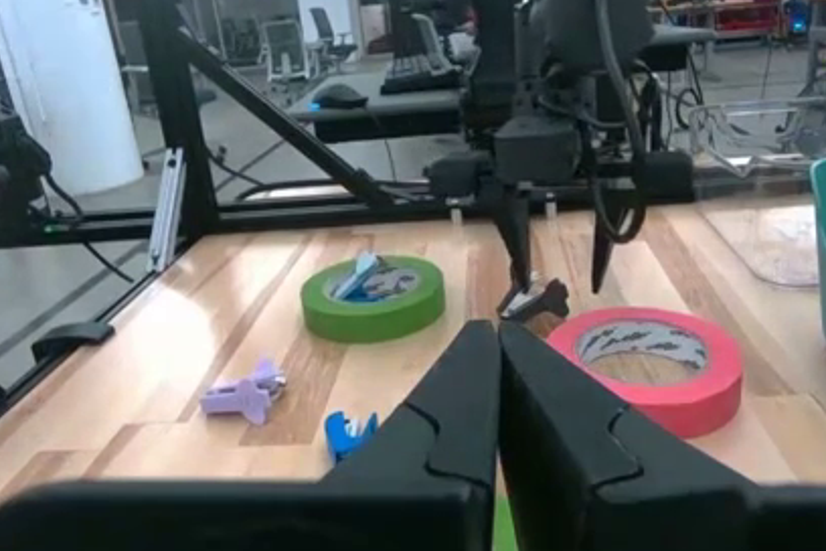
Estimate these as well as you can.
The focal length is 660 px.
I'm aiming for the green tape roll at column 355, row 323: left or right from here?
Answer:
left
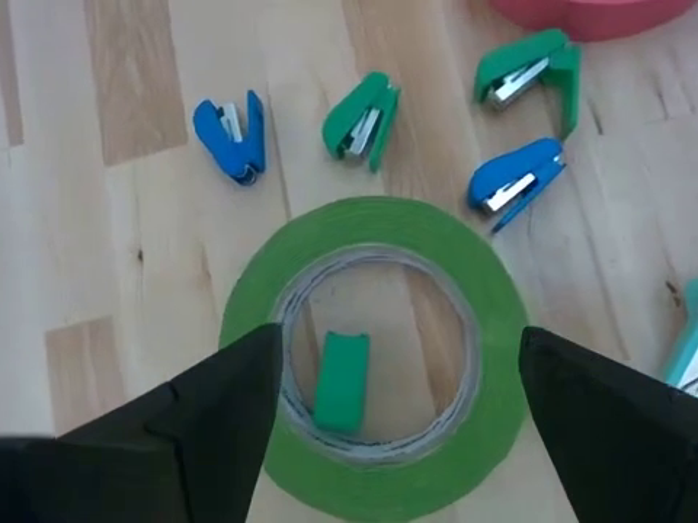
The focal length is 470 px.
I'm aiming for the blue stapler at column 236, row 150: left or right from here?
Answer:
left
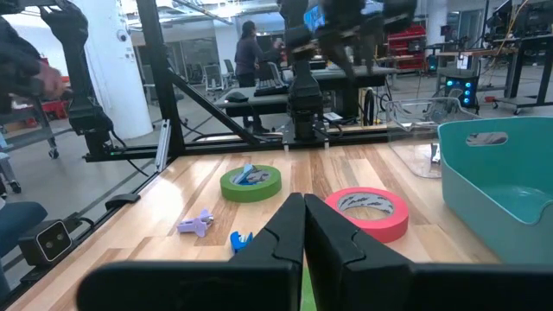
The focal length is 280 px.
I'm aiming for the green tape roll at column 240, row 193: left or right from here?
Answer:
left
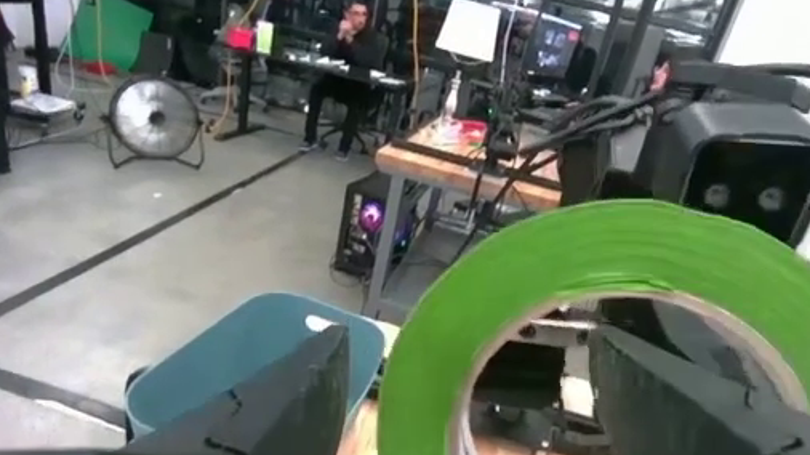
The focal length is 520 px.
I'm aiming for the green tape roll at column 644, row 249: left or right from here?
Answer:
right
